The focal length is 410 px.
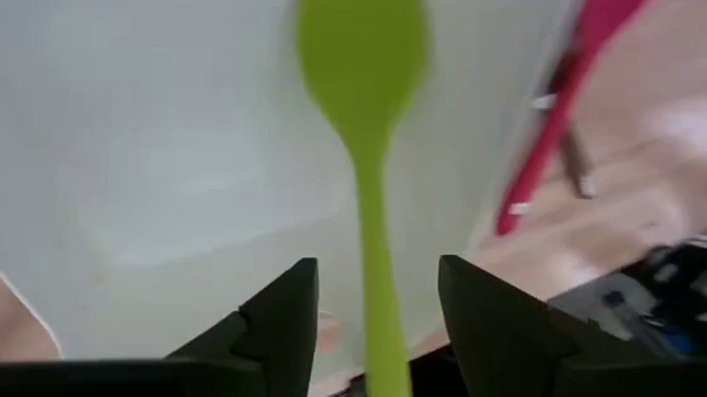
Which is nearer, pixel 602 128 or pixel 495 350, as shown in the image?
pixel 495 350

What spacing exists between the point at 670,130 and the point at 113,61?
36.7cm

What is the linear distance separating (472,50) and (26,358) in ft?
0.91

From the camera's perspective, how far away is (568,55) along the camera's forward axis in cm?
21.2

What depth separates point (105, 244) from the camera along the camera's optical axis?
0.584 ft

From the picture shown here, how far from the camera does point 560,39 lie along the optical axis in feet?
0.66

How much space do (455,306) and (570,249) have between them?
0.37 m

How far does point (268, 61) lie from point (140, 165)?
65mm

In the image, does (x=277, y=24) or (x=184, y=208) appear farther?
(x=184, y=208)

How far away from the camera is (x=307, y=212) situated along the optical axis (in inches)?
8.62

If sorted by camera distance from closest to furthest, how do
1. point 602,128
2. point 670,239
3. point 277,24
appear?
point 277,24, point 602,128, point 670,239

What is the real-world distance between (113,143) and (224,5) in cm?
6.5

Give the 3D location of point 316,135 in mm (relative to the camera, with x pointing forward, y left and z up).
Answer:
(184, 17, 28)

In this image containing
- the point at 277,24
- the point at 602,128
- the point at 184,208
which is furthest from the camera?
the point at 602,128

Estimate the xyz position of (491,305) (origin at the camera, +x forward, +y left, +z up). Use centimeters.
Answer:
(7.7, -2.5, -2.0)

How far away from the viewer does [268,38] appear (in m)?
0.14

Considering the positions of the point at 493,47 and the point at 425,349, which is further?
the point at 425,349

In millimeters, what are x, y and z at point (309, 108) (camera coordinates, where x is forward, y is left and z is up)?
(173, 19, 38)

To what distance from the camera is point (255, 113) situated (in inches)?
6.47

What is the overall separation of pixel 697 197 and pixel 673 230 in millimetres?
61

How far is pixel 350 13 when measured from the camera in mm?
135

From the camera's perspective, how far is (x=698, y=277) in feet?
2.27

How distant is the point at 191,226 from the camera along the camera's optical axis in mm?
192
